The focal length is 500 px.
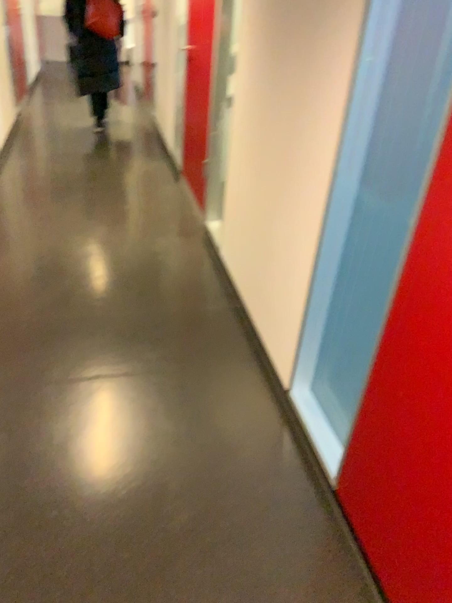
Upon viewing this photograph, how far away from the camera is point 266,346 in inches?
88.8

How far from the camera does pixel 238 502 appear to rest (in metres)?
1.71

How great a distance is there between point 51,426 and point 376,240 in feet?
4.47

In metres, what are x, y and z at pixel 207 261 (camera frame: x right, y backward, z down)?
(-0.11, -3.18, -0.21)

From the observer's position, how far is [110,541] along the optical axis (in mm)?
1545

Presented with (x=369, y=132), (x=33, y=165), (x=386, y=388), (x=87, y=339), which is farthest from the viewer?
(x=33, y=165)

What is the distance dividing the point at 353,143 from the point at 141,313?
148 cm

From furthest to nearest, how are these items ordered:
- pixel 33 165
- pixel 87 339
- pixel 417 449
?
pixel 33 165, pixel 87 339, pixel 417 449

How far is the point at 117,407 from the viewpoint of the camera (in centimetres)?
203

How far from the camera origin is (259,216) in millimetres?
2268

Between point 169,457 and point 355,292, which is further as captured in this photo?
point 169,457

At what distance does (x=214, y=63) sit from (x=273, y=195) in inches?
55.7

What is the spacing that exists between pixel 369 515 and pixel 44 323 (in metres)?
1.74

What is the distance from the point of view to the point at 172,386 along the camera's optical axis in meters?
2.17

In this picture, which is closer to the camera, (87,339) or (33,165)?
(87,339)

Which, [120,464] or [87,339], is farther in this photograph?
[87,339]

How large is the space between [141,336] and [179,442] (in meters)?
0.69

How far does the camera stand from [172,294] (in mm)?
2809

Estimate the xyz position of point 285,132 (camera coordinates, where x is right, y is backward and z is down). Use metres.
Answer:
(0.23, -1.93, -0.62)

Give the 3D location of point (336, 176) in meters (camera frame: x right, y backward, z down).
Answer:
(0.35, -1.58, -0.37)

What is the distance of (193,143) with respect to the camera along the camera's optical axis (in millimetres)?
3631

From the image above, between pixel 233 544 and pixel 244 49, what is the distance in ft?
6.79

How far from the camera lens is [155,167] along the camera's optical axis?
4758 mm
